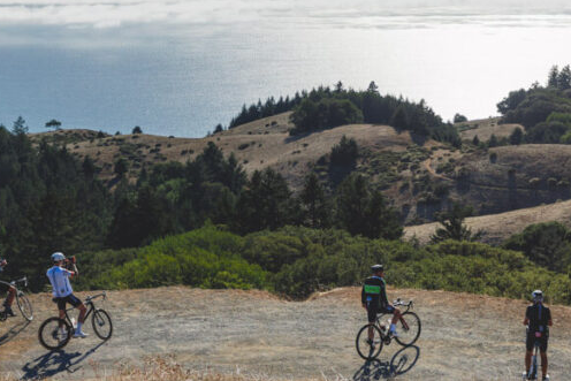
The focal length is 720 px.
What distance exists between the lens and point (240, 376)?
16.9 meters

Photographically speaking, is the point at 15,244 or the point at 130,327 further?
the point at 15,244

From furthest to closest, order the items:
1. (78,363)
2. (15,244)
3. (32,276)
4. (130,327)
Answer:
(15,244) > (32,276) > (130,327) > (78,363)

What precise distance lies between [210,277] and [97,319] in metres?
12.4

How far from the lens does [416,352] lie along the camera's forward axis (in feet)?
63.0

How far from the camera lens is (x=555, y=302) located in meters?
28.7

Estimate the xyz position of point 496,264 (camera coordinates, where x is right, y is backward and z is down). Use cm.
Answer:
(1138, -3887, 393)

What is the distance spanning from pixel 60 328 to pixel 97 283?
17431mm

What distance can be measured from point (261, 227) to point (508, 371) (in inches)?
1943

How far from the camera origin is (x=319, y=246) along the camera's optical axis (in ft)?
133

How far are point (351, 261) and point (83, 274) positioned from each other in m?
27.3

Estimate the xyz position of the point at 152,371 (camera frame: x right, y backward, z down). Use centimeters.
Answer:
(-303, -1721, 411)

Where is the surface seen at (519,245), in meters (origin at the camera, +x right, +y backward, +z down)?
(23.03, -70.68, 5.38)

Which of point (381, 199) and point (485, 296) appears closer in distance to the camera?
point (485, 296)

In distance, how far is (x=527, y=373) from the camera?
56.3ft

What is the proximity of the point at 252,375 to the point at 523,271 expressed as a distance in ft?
84.5

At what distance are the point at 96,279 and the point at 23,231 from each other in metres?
31.4

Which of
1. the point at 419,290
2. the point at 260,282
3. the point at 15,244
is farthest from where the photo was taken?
the point at 15,244

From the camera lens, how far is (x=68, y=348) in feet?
64.5

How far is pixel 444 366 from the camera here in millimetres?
18414

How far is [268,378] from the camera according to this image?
56.0 feet

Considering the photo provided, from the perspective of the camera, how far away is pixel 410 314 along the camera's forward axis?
19.3 meters

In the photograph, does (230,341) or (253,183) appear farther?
(253,183)
